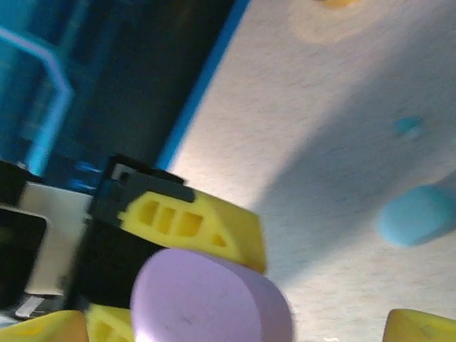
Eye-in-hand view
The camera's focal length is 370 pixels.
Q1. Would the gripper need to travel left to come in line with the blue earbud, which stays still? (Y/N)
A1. N

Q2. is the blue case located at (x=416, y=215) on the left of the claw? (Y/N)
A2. N

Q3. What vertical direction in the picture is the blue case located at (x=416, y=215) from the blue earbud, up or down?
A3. down

